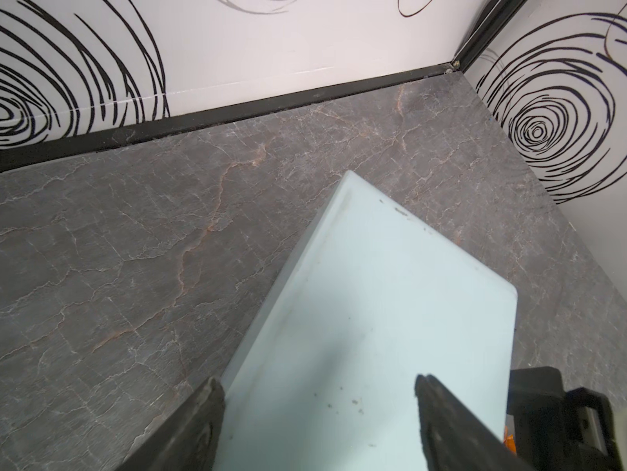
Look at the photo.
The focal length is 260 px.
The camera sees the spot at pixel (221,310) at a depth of 26.2 cm.
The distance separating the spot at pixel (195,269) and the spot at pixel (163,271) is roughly 2.8 cm.
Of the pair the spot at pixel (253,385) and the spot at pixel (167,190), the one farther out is the spot at pixel (167,190).
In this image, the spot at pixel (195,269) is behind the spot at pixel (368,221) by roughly 12.3 cm.
